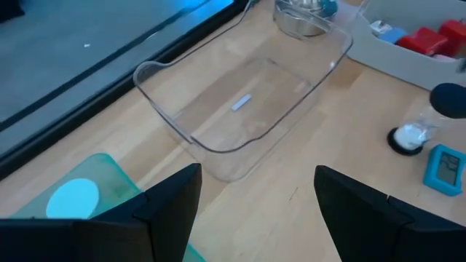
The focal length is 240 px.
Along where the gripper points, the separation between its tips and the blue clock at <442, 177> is 16.7 centimetres.
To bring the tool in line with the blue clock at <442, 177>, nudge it right.
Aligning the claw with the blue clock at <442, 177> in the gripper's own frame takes 25.6 centimetres to the right and 10.0 centimetres down.
